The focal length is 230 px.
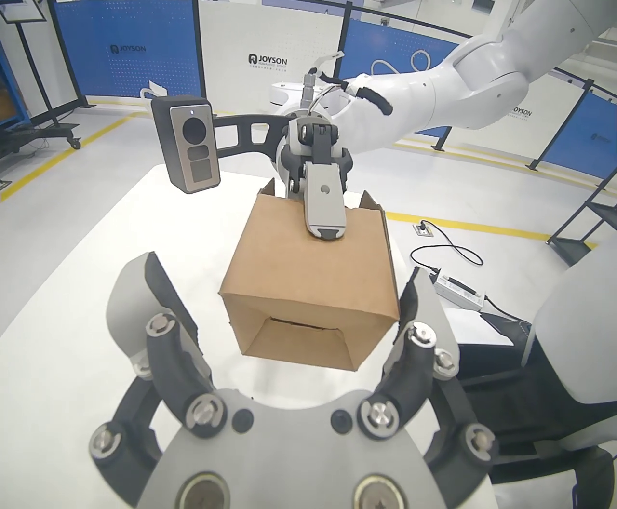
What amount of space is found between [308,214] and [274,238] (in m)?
0.022

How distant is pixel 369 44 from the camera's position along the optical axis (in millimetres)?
2162

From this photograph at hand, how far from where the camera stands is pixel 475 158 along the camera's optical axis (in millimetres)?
2790

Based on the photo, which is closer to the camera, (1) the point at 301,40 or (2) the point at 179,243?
(2) the point at 179,243

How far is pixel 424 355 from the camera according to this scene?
73 mm

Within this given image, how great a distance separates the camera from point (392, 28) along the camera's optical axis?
6.768ft

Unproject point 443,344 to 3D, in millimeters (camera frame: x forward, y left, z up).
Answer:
(80, -53, -30)

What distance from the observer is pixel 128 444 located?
0.199 feet

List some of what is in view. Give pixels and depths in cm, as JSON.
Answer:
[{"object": "carton", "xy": [308, 260], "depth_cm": 11.5}]

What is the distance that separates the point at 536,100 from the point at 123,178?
14.286 feet

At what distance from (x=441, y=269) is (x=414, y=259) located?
168 millimetres

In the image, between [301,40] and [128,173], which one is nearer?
[128,173]

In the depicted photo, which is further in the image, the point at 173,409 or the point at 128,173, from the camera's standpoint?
the point at 128,173

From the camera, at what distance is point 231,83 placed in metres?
2.454

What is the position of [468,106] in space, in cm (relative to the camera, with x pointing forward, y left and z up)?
(30.1, -24.0, 21.0)

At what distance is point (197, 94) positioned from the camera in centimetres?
254.3

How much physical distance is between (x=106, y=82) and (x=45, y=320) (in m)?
3.539

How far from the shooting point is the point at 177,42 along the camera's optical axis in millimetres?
2187
